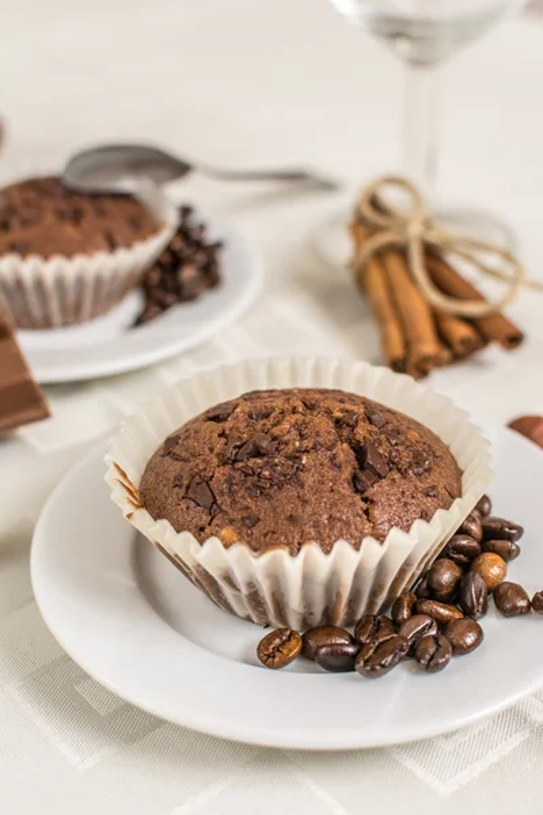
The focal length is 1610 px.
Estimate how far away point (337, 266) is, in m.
0.515
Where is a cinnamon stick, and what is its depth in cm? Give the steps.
Location: (382, 306)
Opposite edges: (357, 223), (401, 371)
Size in the image = sqrt((401 - 357)^2 + (371 - 223)^2) = 154 px
Real size: about 4.5 cm
Depth = focal length * real size / size in the image = 1610 * 4.5 / 154 = 47.0 cm
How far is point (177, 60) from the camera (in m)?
0.697
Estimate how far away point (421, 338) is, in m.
0.459
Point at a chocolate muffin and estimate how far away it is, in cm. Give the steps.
Location: (297, 470)
Opposite edges: (143, 476), (458, 467)
Size in the image = sqrt((458 - 143)^2 + (476 - 467)^2) = 315 px
Real size: about 7.1 cm
Depth = focal length * real size / size in the image = 1610 * 7.1 / 315 = 36.3 cm
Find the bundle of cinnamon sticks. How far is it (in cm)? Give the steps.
Location: (421, 319)
Opposite edges: (350, 231), (511, 349)
Size in the image = sqrt((511 - 350)^2 + (349 - 231)^2) = 200 px
Real size: about 5.8 cm
Depth = focal length * real size / size in the image = 1610 * 5.8 / 200 = 46.7 cm
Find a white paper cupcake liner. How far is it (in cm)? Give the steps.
Location: (310, 568)
Opposite edges: (109, 484), (470, 508)
Size in the image = sqrt((470 - 109)^2 + (508 - 484)^2) = 362 px
Real size: about 8.1 cm
Depth = focal length * real size / size in the image = 1610 * 8.1 / 362 = 36.0 cm
